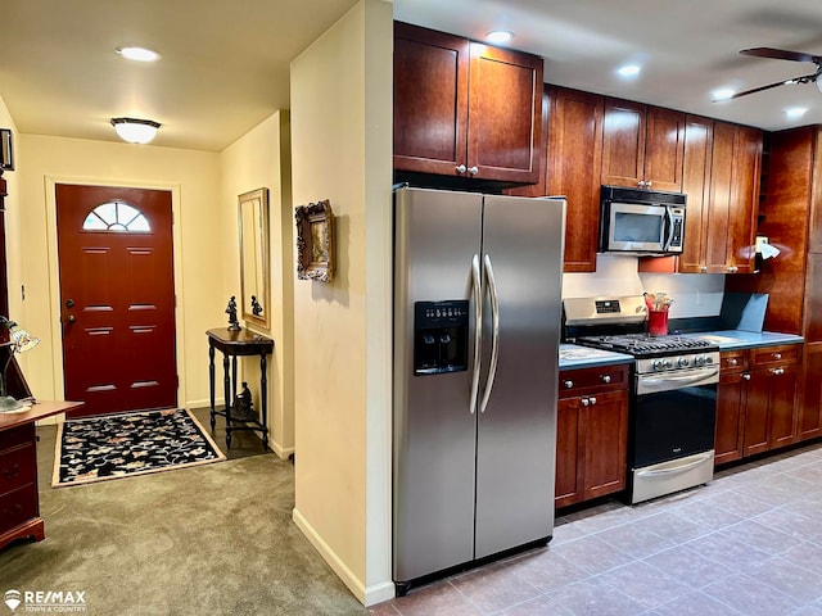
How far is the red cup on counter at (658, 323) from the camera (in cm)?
403.9
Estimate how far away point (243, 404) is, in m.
4.594
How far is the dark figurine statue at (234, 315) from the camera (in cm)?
478.1
